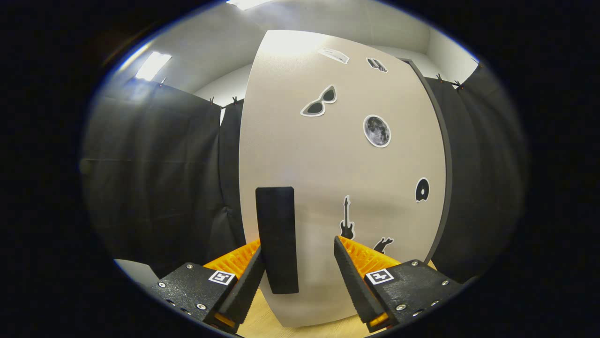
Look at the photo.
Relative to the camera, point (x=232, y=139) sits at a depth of 1071 mm.
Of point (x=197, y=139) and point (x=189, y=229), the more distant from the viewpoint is point (x=197, y=139).
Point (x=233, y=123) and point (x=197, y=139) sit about 333 mm from each other.
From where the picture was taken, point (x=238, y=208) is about 1011 mm away.
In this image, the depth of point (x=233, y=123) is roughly 1089 mm.
